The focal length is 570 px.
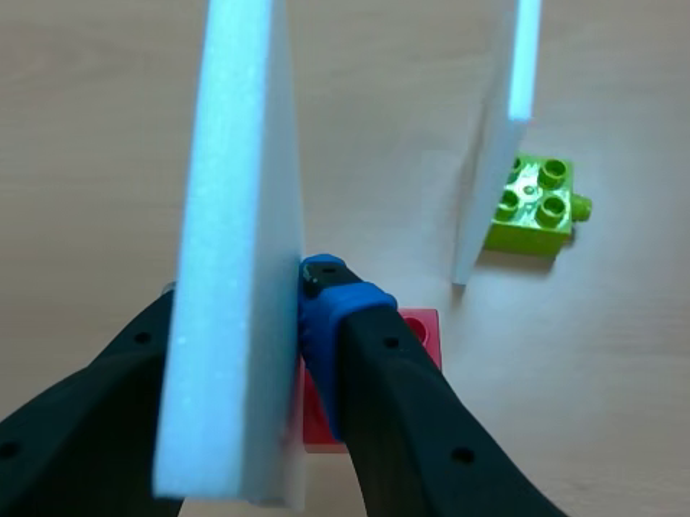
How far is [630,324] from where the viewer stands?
21.5cm

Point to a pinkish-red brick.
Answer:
(423, 334)

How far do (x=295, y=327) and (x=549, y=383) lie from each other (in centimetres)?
13.1

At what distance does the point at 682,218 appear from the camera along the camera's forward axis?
9.16 inches

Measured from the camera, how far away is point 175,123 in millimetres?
270

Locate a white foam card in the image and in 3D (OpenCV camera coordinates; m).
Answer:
[237, 195], at (-0.013, -0.008, 0.068)

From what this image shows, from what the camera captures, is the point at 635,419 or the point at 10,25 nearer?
the point at 635,419

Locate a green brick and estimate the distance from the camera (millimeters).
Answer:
(533, 205), 213 millimeters

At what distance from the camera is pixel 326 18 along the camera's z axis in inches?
11.58

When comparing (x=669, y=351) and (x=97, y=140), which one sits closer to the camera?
(x=669, y=351)

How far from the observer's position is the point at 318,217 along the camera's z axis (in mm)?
243

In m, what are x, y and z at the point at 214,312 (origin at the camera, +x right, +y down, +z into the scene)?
(-0.015, 0.006, 0.063)

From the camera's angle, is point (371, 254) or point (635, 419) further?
point (371, 254)

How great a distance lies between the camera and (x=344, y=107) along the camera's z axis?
26.8 centimetres

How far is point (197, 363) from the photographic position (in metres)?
0.061

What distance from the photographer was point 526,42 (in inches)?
5.46

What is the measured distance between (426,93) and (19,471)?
243mm

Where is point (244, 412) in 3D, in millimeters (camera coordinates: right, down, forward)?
(-11, 17, 61)

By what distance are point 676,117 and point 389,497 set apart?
24.6 centimetres

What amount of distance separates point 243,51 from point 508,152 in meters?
0.087
